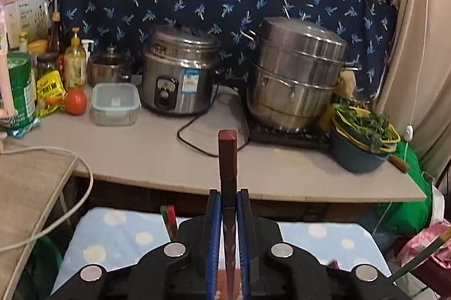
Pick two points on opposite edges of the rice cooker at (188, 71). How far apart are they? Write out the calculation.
Actual span ≈ 22.5 cm
Edges: (143, 66), (214, 74)
Span in the image = sqrt((214 - 143)^2 + (74 - 66)^2) = 71 px
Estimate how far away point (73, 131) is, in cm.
68.1
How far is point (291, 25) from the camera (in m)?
0.71
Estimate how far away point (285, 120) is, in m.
0.81
